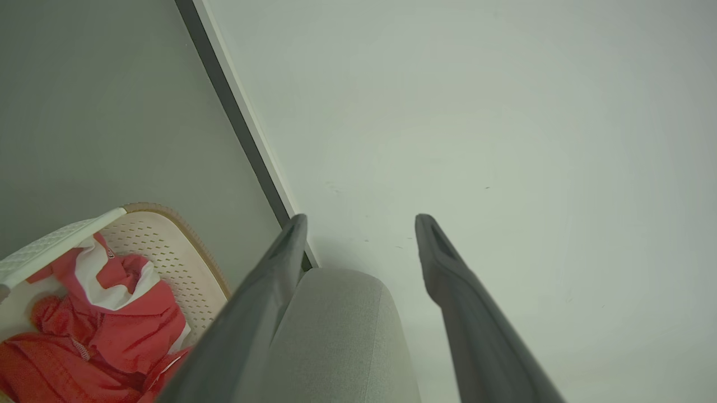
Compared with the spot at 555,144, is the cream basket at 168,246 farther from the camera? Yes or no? No
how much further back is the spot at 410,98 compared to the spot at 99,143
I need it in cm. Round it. 16 centimeters
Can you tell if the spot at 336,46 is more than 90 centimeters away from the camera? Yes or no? No
